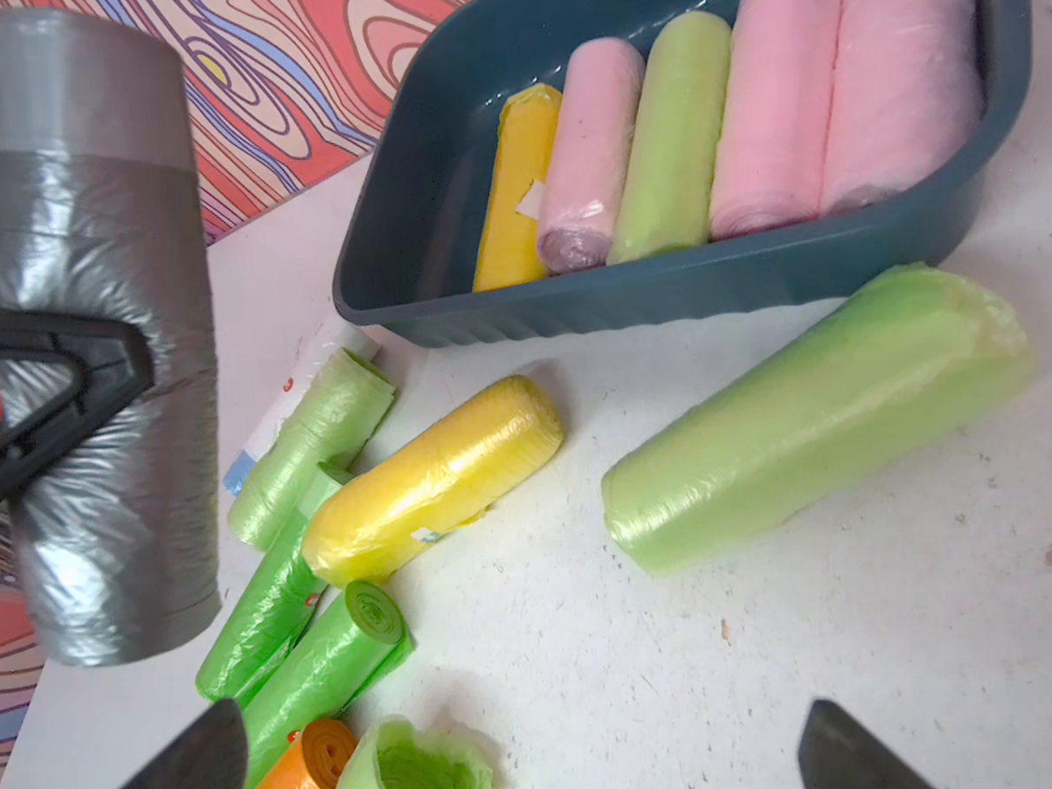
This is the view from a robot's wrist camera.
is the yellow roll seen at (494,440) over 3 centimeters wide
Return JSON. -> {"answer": true}
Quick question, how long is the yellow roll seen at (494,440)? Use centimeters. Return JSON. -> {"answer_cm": 16.2}
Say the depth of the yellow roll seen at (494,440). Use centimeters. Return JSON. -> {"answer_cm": 30.0}
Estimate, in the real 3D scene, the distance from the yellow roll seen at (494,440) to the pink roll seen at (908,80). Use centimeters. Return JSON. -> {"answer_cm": 22.8}
